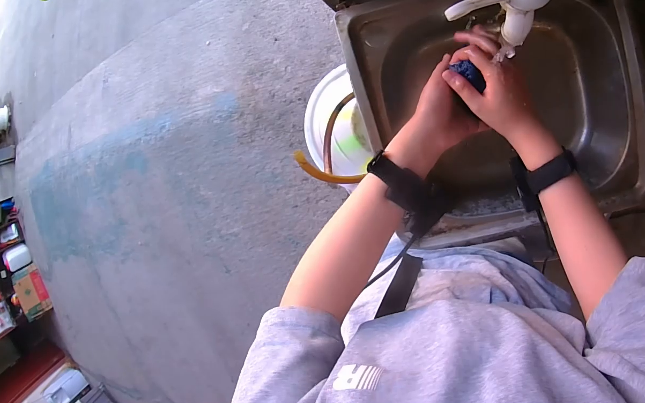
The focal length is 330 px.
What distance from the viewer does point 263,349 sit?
26.3 centimetres

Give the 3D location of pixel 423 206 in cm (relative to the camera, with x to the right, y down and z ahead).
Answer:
(11.1, 0.6, 35.1)

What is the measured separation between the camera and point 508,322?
232mm

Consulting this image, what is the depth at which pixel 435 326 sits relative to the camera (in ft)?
0.843

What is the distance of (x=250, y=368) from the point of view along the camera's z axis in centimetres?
25.0

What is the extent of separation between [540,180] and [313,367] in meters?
0.284

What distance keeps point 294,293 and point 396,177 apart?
151mm

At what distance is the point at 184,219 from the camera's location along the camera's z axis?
1744 millimetres

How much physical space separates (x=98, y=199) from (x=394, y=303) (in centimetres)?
243.8

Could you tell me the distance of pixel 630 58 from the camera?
0.291 m

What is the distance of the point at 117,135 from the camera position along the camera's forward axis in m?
1.857

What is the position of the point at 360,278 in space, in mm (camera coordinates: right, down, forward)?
(36, 78, 329)

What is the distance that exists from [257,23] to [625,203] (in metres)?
1.587

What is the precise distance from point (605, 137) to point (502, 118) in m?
0.311

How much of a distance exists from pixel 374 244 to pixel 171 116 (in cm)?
167.5

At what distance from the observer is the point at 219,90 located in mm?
1498

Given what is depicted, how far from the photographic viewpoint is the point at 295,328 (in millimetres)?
276

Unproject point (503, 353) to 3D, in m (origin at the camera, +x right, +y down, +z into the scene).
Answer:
(0.129, 0.118, 0.202)
